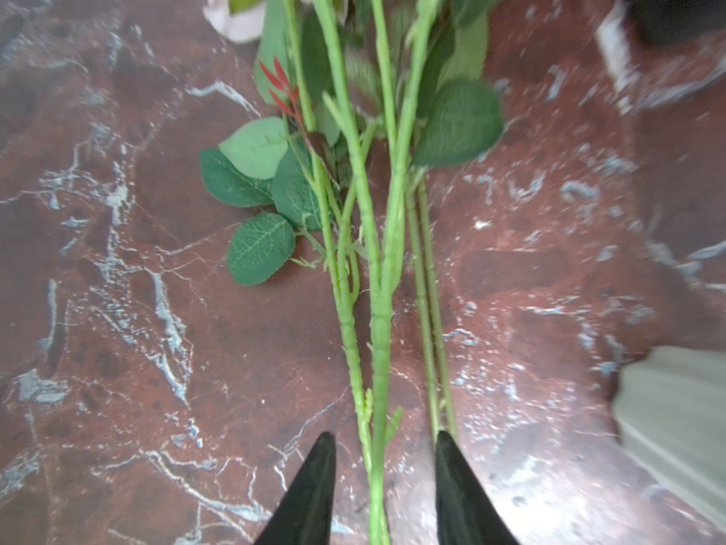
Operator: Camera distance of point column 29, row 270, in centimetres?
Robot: 19.0 centimetres
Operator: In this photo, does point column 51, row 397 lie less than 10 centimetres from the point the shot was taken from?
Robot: no
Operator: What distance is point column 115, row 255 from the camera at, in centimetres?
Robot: 18.2 centimetres
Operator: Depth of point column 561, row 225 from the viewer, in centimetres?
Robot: 14.2 centimetres
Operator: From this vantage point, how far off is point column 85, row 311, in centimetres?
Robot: 18.3 centimetres
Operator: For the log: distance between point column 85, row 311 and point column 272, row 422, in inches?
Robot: 4.8 inches
